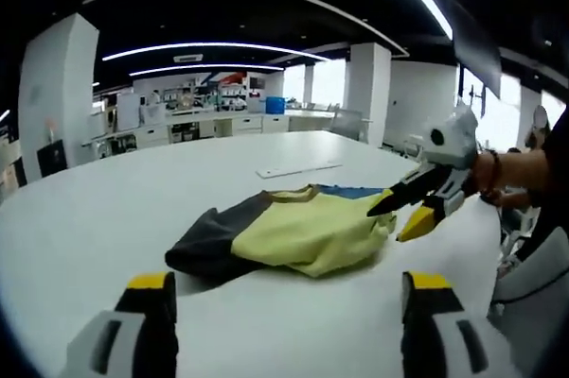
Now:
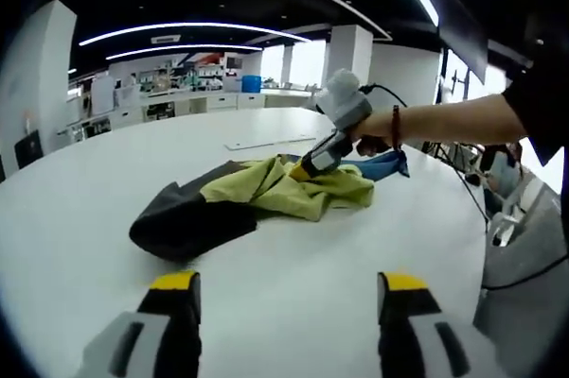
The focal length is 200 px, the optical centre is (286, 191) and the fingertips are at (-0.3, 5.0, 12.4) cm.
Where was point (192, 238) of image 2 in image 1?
[229, 266]
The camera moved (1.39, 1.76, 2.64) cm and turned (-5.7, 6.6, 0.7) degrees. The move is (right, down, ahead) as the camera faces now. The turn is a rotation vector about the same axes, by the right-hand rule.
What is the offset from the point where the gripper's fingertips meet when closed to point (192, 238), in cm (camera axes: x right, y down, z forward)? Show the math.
Match in image 1: (229, 266)
Lens distortion: too large to triangulate
Estimated depth ≈ 20.3 cm
Right of the camera ≈ -10.5 cm
Down from the camera ≈ 5.3 cm
From the fingertips = (right, down, depth) − fingertips = (-10.5, 5.3, 20.3) − (-0.3, 5.0, 12.4) = (-10.2, 0.3, 7.9) cm
Would the fingertips close on that exact spot? no
